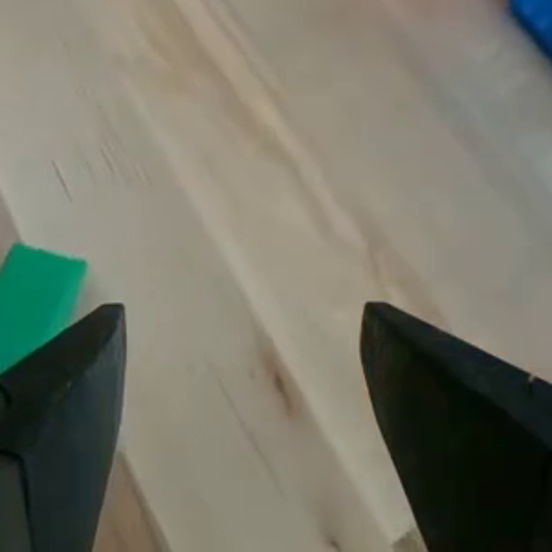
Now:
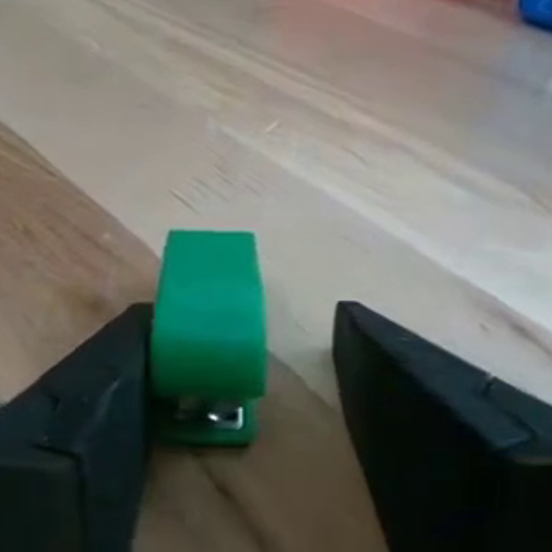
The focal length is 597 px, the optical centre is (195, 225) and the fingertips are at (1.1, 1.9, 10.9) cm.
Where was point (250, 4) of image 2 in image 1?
out of view
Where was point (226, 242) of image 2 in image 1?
[54, 267]
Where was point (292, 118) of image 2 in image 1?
[203, 93]
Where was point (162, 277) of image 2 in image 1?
out of view
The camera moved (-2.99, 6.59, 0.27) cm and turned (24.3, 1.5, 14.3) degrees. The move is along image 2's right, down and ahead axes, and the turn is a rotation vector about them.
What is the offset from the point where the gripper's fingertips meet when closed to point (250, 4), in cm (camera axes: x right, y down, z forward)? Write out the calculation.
Same point in image 1: out of view, so can't triangulate
Estimated depth: about 21.9 cm
Right of the camera = (x - centre x) * depth / focal length = (250 - 195) * 21.9 / 597 = 2.0 cm
Down from the camera = (y - centre y) * depth / focal length = (4 - 225) * 21.9 / 597 = -8.1 cm
Offset = (right, down, depth) - fingertips = (2.0, -8.1, 21.9) - (1.1, 1.9, 10.9) = (0.9, -10.0, 11.0) cm
If I closed now, would that point be between the fingertips? no
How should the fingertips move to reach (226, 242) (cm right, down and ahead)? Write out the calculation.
Same point in image 1: (54, 267)
Lens distortion: small
Without the rotation = (54, 267) rotated by (-24.3, -1.5, -14.3) degrees = (67, 589)
Disparity in y = 589 - 242 = 347 px
Pixels from centre = 589 - 225 = 364 px
Depth = (focal length * move down - pixels from centre * move ahead) / disparity = (597 * 6.59 - 364 * 0.27) / 347 = (3934.23 - 98.28) / 347 = 3835.95 / 347 = 11.1 cm
Right of the camera = (x - centre x) * depth / focal length = (226 - 195) * 11.1 / 597 = 0.6 cm
Down from the camera = (y - centre y) * depth / focal length = (242 - 225) * 11.1 / 597 = 0.3 cm
Offset = (right, down, depth) - fingertips = (0.6, 0.3, 11.1) - (1.1, 1.9, 10.9) = (-0.5, -1.6, 0.2) cm
If I closed now, would that point be between the fingertips? maybe
